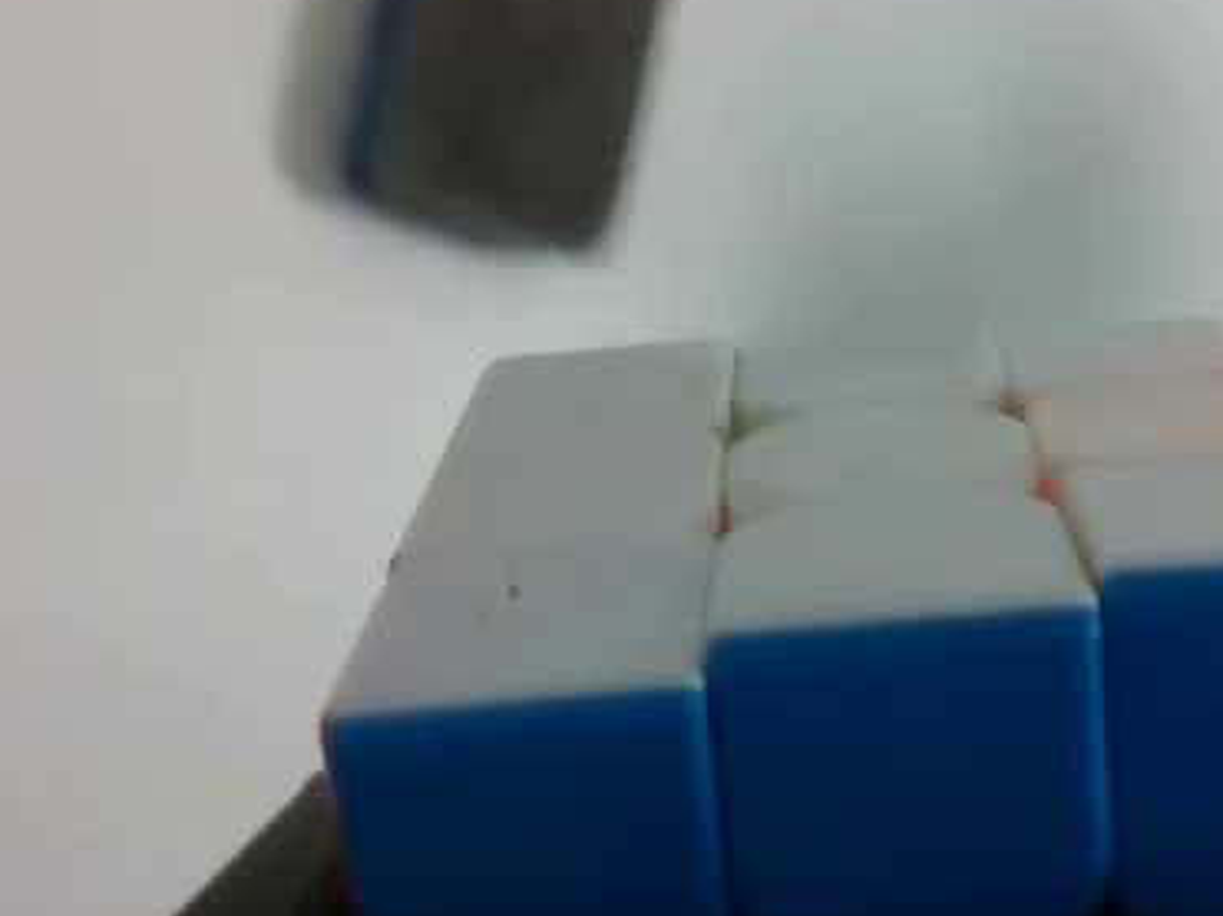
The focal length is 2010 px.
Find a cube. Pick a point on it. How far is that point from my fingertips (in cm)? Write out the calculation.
Where the fingertips would meet: at (911, 899), depth ≈ 12.0 cm
Cube: at (900, 659), depth ≈ 9.6 cm
Forward = object depth - fingertip depth = 9.6 - 12.0 = -2.4 cm
Right of the fingertips ≈ -0.1 cm
Down from the fingertips ≈ -1.7 cm
Straight-line distance = sqrt(forward^2 + right^2 + down^2) = sqrt((-2.4)^2 + (-0.1)^2 + (-1.7)^2) = 2.9 cm
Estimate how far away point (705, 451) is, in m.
0.128
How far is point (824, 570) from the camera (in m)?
0.102
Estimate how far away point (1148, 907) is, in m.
0.101
